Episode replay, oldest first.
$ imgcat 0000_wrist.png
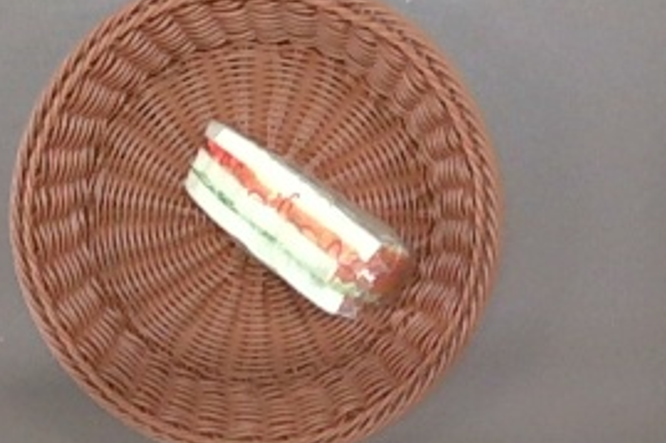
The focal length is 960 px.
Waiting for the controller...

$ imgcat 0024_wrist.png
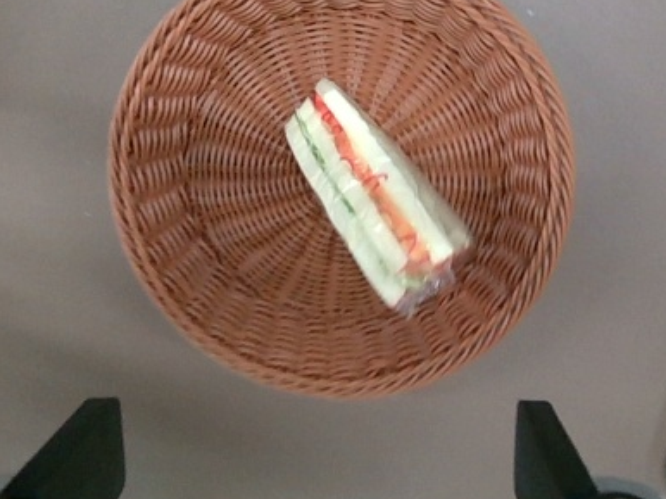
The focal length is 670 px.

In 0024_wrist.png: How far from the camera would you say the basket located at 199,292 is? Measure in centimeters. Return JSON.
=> {"answer_cm": 46.1}
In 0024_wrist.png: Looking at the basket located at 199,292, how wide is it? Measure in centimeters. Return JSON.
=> {"answer_cm": 29.0}
